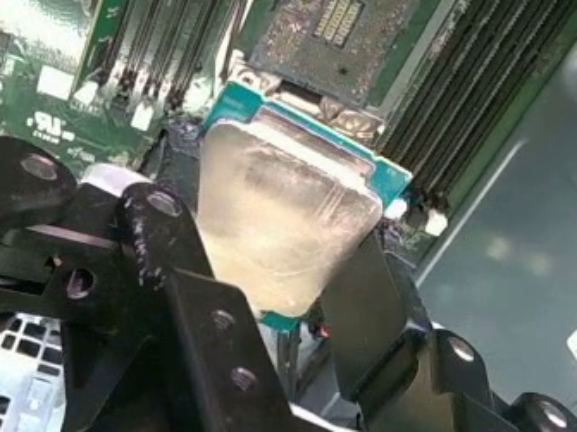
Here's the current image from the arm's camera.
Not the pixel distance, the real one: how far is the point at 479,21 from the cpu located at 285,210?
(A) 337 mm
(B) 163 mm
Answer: B
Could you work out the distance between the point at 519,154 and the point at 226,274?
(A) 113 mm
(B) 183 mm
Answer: B
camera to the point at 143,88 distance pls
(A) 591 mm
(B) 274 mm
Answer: B
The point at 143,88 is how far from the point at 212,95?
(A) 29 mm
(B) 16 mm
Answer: A
